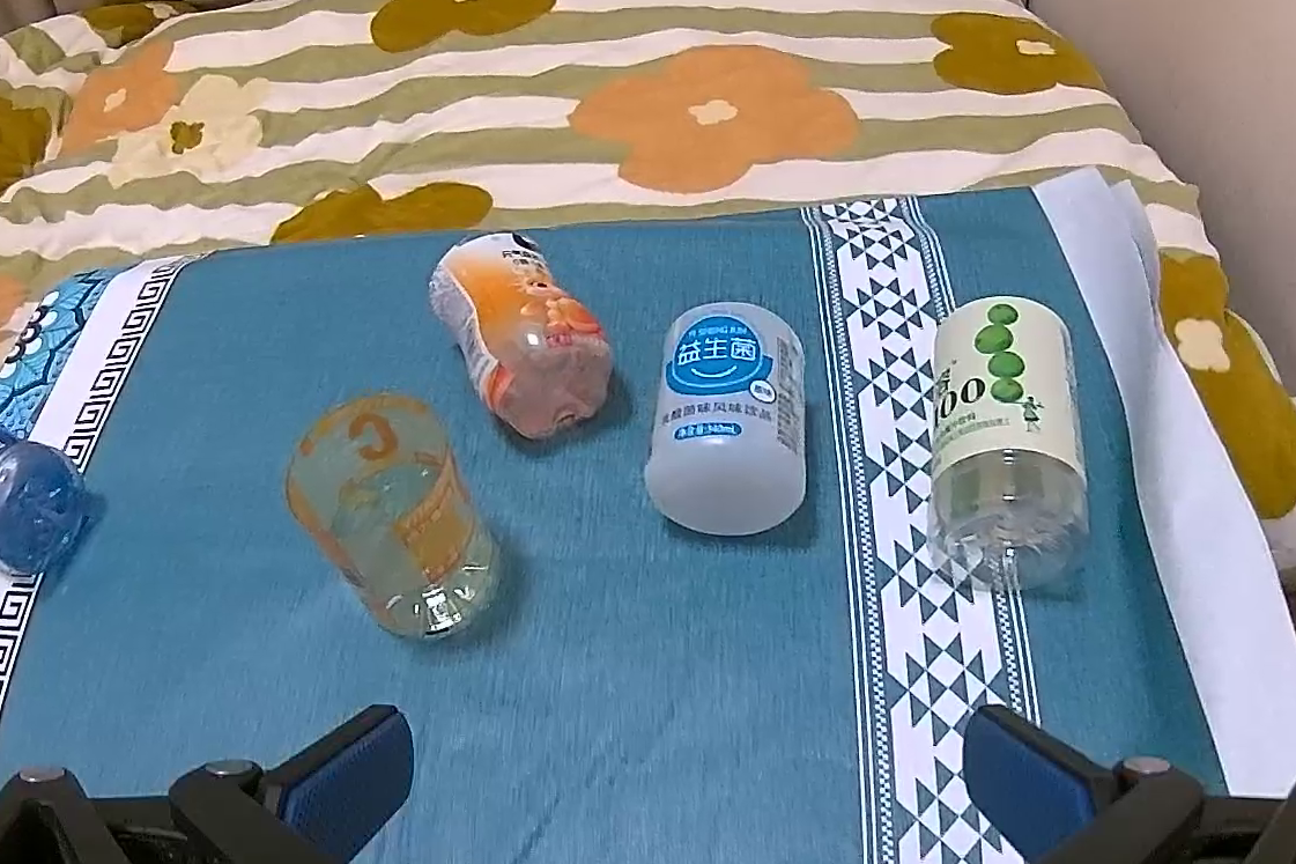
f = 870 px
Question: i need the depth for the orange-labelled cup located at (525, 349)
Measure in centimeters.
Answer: Around 33.8 cm.

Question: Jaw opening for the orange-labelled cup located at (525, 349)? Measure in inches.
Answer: Around 2.1 in.

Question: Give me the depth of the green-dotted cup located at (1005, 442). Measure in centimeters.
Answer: Around 29.5 cm.

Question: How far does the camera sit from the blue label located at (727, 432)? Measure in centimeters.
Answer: Around 30.5 cm.

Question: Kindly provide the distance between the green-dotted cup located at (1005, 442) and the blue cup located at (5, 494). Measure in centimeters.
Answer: Around 43.7 cm.

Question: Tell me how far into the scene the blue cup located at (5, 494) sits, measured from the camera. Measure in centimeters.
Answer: Around 31.6 cm.

